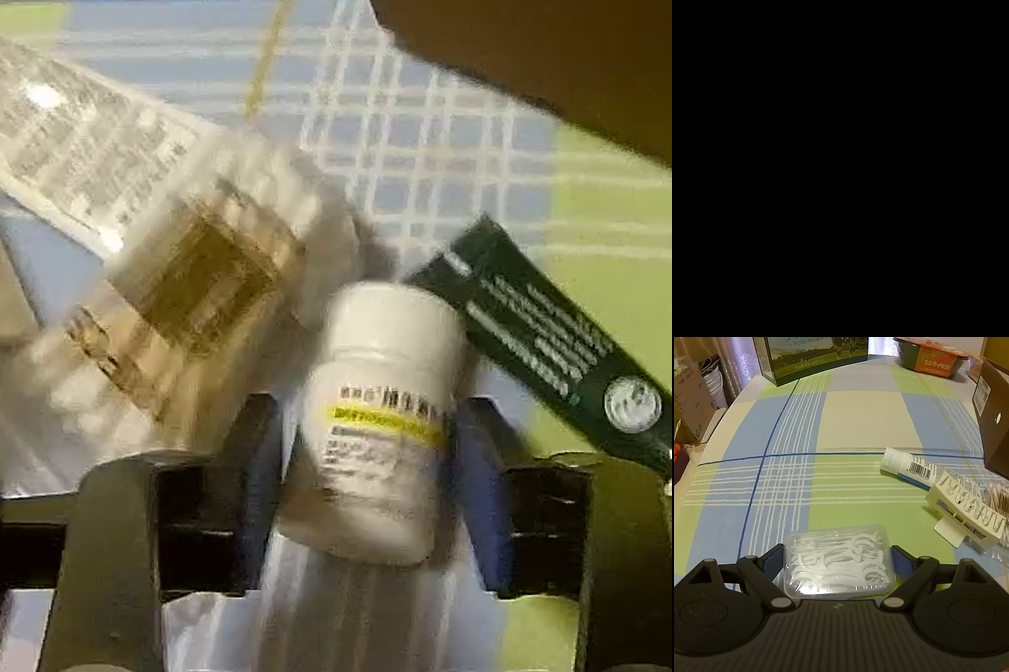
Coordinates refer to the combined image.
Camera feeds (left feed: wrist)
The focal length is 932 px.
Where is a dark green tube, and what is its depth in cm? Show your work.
Pixel: (562, 347)
Edge pixels: (532, 399), (601, 327)
Size in the image = √((601 - 532)² + (399 - 327)²) = 100 px
Physical size ≈ 1.8 cm
Depth = focal length × physical size / size in the image = 932 × 1.8 / 100 = 16.8 cm
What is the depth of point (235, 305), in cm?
17.0
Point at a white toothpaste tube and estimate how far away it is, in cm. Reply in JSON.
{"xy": [21, 127], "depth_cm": 22.1}
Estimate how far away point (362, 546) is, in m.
0.145
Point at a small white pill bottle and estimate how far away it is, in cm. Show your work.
Pixel: (379, 416)
Edge pixels: (354, 562), (399, 282)
Size in the image = √((399 - 354)² + (562 - 282)²) = 284 px
Physical size ≈ 5.0 cm
Depth = focal length × physical size / size in the image = 932 × 5.0 / 284 = 16.4 cm
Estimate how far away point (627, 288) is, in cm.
18.1
